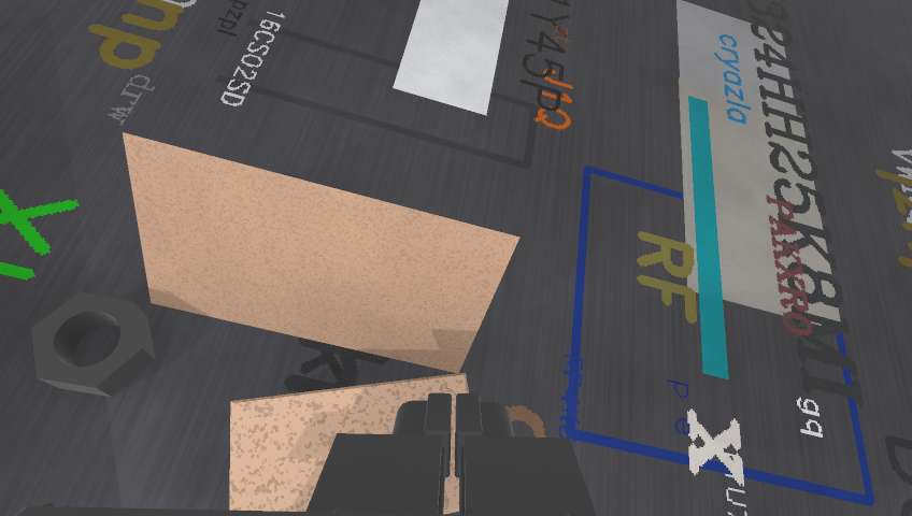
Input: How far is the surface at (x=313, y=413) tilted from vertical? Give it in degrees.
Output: 90
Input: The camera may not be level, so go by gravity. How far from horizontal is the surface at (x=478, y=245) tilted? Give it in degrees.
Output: 68
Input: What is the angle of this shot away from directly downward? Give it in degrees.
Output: 29
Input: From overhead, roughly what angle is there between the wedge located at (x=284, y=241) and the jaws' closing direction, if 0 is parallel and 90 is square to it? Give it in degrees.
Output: 9
